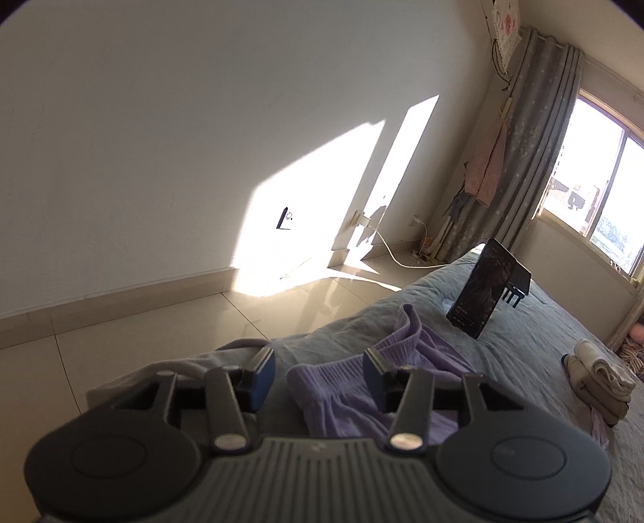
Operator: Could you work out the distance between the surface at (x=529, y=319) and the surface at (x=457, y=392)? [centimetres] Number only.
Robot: 88
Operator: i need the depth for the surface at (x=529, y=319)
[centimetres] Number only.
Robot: 74
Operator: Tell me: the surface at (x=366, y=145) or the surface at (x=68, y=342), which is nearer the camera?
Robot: surface at (x=68, y=342)
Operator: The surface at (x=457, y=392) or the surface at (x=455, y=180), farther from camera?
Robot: surface at (x=455, y=180)
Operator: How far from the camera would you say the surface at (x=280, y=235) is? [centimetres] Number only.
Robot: 116
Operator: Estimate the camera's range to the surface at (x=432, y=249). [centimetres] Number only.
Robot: 246
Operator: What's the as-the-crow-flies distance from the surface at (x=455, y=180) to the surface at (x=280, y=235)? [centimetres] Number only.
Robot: 202
